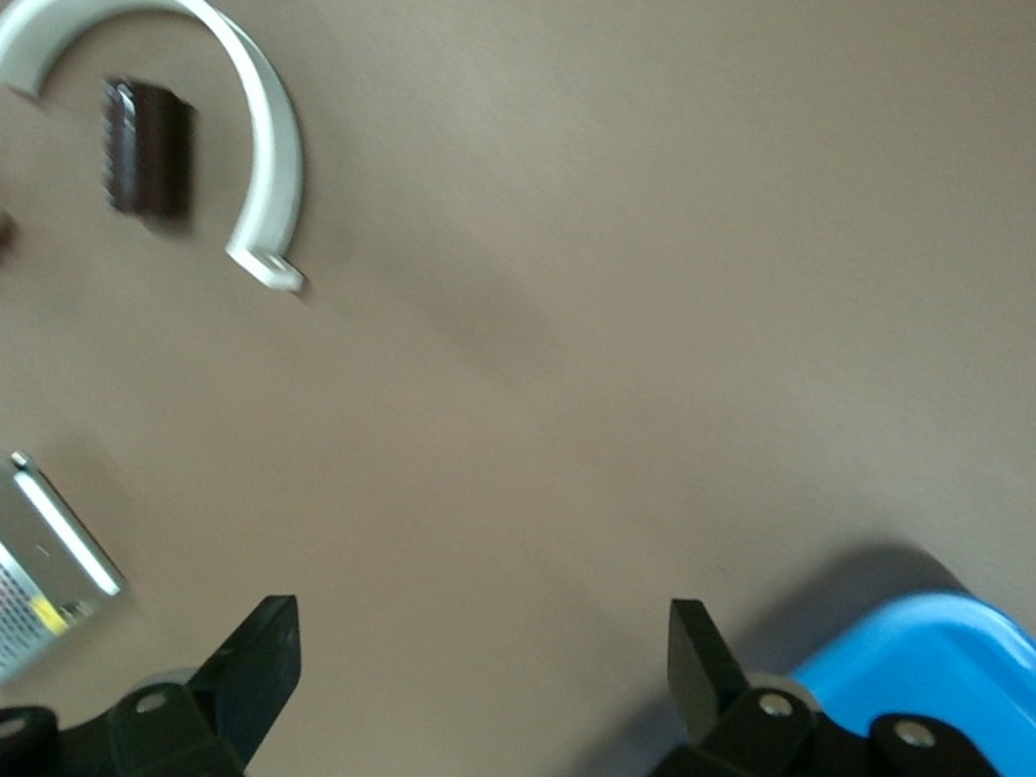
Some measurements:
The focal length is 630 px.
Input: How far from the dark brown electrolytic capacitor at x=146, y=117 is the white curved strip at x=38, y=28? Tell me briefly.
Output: 8cm or so.
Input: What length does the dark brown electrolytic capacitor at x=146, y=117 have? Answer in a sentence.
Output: It measures roughly 6cm.
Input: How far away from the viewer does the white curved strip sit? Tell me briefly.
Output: Around 31cm.
